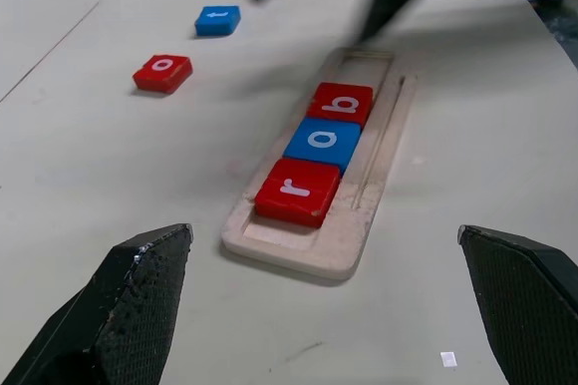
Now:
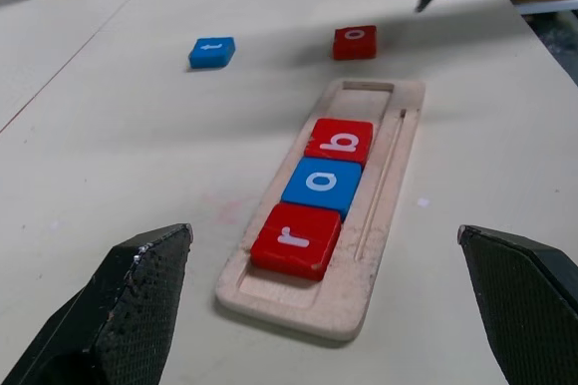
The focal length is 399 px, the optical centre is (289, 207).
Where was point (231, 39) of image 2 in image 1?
[237, 7]
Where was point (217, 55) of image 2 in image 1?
[223, 23]
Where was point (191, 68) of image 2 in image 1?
[197, 35]
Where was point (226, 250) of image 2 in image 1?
[231, 201]
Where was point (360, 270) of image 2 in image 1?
[356, 218]
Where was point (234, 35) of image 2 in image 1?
[240, 4]
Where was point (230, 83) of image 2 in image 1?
[235, 50]
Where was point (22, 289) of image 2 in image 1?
[36, 235]
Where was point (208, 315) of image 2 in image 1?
[215, 257]
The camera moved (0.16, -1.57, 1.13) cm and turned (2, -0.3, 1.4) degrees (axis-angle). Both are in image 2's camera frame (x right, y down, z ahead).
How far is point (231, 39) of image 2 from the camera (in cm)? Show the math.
Match in image 1: (237, 7)
Lens distortion: small
Without the rotation = (237, 7) rotated by (-2, 0.3, -1.4) degrees = (235, 26)
Disparity in y = 26 - 39 = -13 px
Pixels from centre = 26 - 207 = -181 px
Depth = (focal length · move down - pixels from centre · move ahead) / disparity = (399 · (-1.57) - (-181) · 1.13) / (-13) = (-626.43 - (-204.53)) / (-13) = -421.9 / (-13) = 32.5 cm
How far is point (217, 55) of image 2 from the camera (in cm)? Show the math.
Match in image 1: (223, 23)
Lens distortion: small
Without the rotation = (223, 23) rotated by (-2, 0.3, -1.4) degrees = (222, 41)
Disparity in y = 41 - 55 = -14 px
Pixels from centre = 41 - 207 = -166 px
Depth = (focal length · move down - pixels from centre · move ahead) / disparity = (399 · (-1.57) - (-166) · 1.13) / (-14) = (-626.43 - (-187.58)) / (-14) = -438.85 / (-14) = 31.3 cm
